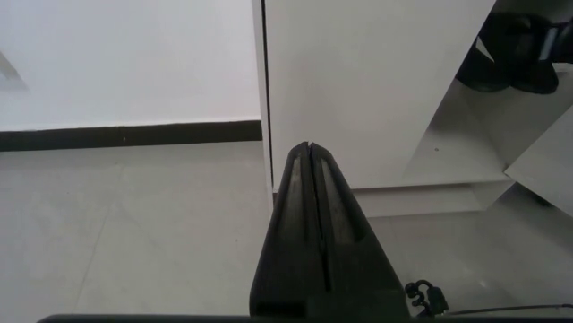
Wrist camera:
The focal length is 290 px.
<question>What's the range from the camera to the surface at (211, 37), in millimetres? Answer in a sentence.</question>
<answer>The surface at (211, 37) lies at roughly 503 mm from the camera.</answer>
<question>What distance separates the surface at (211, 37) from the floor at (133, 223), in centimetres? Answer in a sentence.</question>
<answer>The 3D distance between the surface at (211, 37) and the floor at (133, 223) comes to 38.2 cm.</answer>
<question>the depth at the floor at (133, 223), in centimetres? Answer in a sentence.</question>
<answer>The floor at (133, 223) has a depth from the camera of 55.9 cm.</answer>
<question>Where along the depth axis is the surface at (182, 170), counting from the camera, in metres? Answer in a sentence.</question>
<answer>The surface at (182, 170) is at a depth of 0.627 m.</answer>
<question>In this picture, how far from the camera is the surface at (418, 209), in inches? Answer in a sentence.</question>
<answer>Measured from the camera, the surface at (418, 209) is 22.6 in away.</answer>
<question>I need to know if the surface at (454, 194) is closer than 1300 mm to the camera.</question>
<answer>yes</answer>
